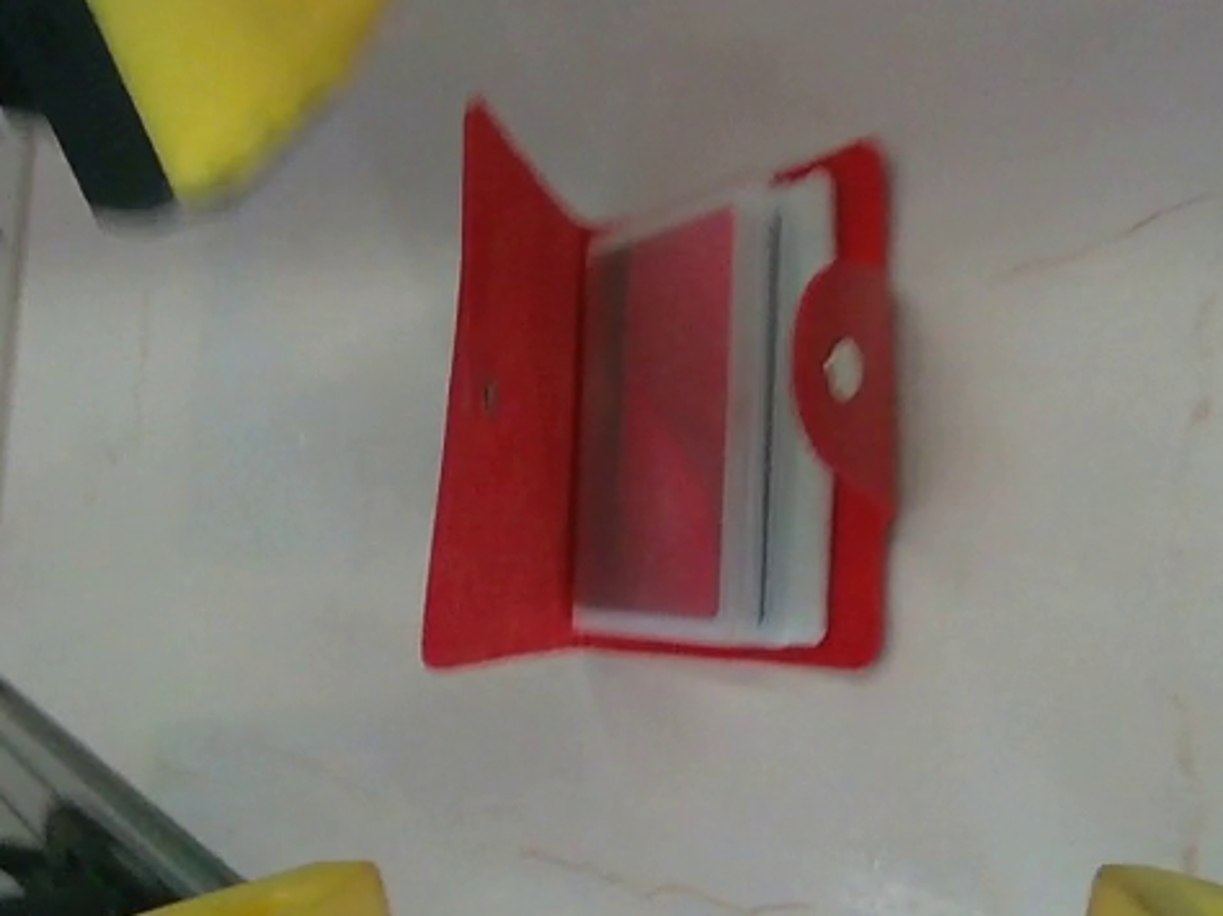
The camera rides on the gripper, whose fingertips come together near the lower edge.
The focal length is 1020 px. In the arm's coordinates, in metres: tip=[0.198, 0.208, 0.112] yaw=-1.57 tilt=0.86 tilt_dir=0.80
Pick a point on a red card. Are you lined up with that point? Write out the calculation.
Red card: at (659, 419)
Where the gripper would land if lowered straight down: (1119, 793)
Error right in the image: about -0.092 m
Error up in the image: about 0.073 m
Image right, in the arm's axes = (cos(yaw), sin(yaw)) = (cos(-1.57), sin(-1.57)) = (0.001, -1.000)
Image up, in the arm's axes = (-sin(yaw), cos(yaw)) = (1.000, 0.001)
Move = error right * image right + error up * image up = -0.092 * (0.001, -1.000) + 0.073 * (1.000, 0.001) = (0.073, 0.092) m
Target = tip + move = (0.198, 0.208) + (0.073, 0.092) = (0.271, 0.300) m
Distance to move = sqrt(0.073^2 + 0.092^2) = 0.117 m
Lined up (within 0.02 m)? 0.117 >= 0.02, so no
